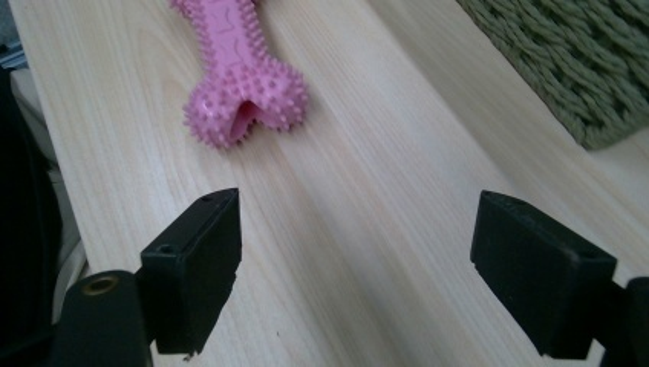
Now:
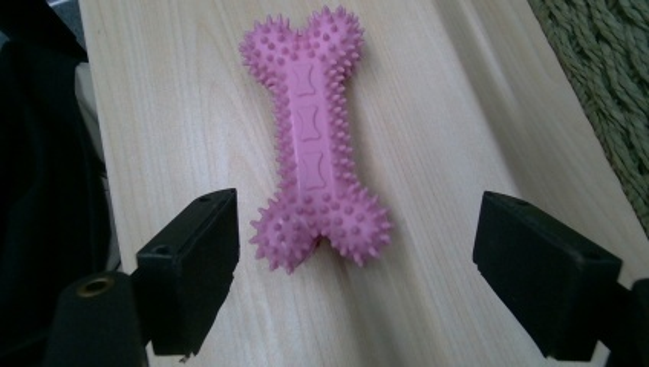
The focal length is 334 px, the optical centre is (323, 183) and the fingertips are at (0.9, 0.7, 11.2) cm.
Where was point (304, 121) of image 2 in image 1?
[218, 18]
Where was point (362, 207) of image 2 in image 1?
[275, 68]
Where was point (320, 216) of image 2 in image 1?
[241, 82]
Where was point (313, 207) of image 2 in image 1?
[233, 77]
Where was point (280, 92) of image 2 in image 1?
[198, 12]
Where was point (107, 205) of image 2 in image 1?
[57, 196]
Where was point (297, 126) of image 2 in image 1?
[213, 23]
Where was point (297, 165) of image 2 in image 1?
[216, 51]
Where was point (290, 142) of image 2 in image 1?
[208, 37]
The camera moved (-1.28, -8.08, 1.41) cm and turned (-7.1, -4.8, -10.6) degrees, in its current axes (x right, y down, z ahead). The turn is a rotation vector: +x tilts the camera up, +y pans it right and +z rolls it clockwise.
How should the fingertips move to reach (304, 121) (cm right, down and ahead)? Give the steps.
In image 1: (218, 18)
Lens distortion: small
Corrected for the turn = (218, 18) rotated by (7.1, 4.8, 10.6) degrees = (279, -48)
Disparity in y = -48 - 121 = -169 px
Pixels from centre = -48 - 183 = -231 px
Depth = (focal length * move down - pixels from centre * move ahead) / disparity = (334 * (-8.08) - (-231) * 1.41) / (-169) = (-2698.72 - (-325.71)) / (-169) = -2373.01 / (-169) = 14.0 cm
Right of the camera = (x - centre x) * depth / focal length = (304 - 323) * 14.0 / 334 = -0.8 cm
Down from the camera = (y - centre y) * depth / focal length = (121 - 183) * 14.0 / 334 = -2.6 cm
Offset = (right, down, depth) - fingertips = (-0.8, -2.6, 14.0) - (0.9, 0.7, 11.2) = (-1.7, -3.3, 2.8) cm
Is that point where the fingertips would close? no
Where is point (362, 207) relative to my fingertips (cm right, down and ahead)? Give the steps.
In image 1: (275, 68)
Lens distortion: small
Corrected for the turn = (275, 68) rotated by (7.1, 4.8, 10.6) degrees = (328, 16)
Disparity in y = 16 - 207 = -191 px
Pixels from centre = 16 - 183 = -167 px
Depth = (focal length * move down - pixels from centre * move ahead) / disparity = (334 * (-8.08) - (-167) * 1.41) / (-191) = (-2698.72 - (-235.47)) / (-191) = -2463.25 / (-191) = 12.9 cm
Right of the camera = (x - centre x) * depth / focal length = (362 - 323) * 12.9 / 334 = 1.5 cm
Down from the camera = (y - centre y) * depth / focal length = (207 - 183) * 12.9 / 334 = 0.9 cm
Offset = (right, down, depth) - fingertips = (1.5, 0.9, 12.9) - (0.9, 0.7, 11.2) = (0.6, 0.2, 1.7) cm
Is that point where the fingertips would close? maybe
